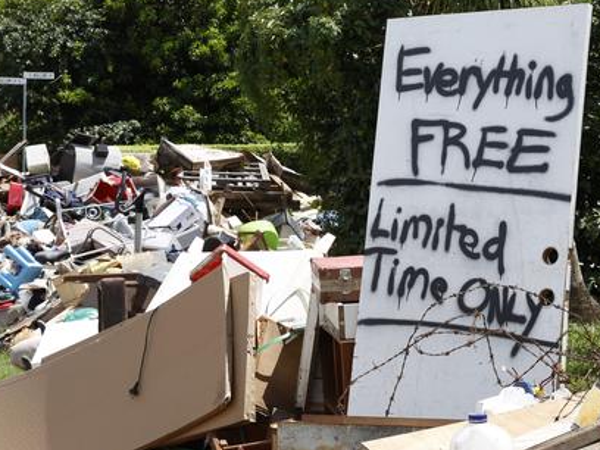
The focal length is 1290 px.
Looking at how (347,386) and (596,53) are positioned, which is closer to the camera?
(347,386)

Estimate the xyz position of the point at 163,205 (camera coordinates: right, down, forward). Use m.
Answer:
(-1.94, -0.28, 18.56)

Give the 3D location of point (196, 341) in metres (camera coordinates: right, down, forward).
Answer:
(-0.50, 0.56, 6.20)

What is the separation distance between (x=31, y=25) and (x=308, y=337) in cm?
3085

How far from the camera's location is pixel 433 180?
18.7 ft

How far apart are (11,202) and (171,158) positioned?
9.66 ft

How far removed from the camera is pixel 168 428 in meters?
6.06

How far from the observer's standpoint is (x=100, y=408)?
6.53 meters

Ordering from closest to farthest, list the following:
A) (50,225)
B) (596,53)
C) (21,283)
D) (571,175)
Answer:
(571,175) < (596,53) < (21,283) < (50,225)

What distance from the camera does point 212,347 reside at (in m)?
6.04

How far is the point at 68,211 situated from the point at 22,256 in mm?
2972

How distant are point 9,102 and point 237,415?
108ft

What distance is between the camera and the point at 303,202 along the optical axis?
21415 millimetres

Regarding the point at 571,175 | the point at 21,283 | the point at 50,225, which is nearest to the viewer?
the point at 571,175

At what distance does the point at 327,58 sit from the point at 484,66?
24.4 feet

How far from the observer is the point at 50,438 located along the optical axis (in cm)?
665

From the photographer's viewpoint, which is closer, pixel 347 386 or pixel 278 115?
pixel 347 386

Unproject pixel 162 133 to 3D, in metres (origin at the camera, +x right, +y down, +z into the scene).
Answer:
(-3.52, -2.36, 33.29)

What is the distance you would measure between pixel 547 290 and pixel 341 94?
8.17 meters

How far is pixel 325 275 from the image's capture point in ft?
20.4

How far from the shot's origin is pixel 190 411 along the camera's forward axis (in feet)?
19.6

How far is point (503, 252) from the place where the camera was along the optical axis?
5.45 metres

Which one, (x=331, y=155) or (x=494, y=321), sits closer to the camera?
(x=494, y=321)
